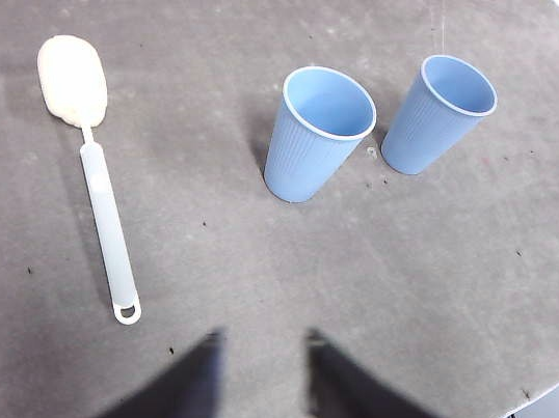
<question>Locate the cup brush with one point.</question>
<answer>(95, 176)</answer>
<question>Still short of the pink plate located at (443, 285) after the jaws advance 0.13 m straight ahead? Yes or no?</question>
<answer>I can't tell, because I don't see any pink plate.</answer>
